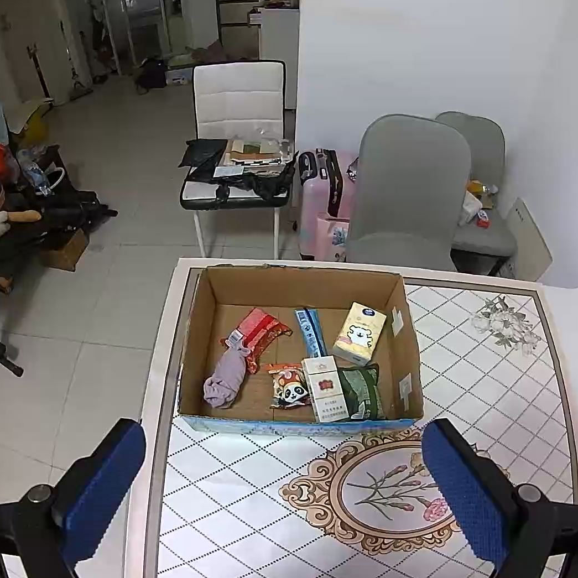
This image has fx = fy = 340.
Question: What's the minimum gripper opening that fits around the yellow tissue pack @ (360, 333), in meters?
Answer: 0.064 m

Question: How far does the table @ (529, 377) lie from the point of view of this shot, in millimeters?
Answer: 567 mm

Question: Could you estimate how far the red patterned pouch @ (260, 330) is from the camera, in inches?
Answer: 22.6 in

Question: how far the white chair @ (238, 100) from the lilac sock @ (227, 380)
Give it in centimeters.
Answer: 129.0 cm

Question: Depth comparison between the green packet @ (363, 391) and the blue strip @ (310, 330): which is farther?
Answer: The blue strip

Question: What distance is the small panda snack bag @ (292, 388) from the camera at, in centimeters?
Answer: 50.7 cm

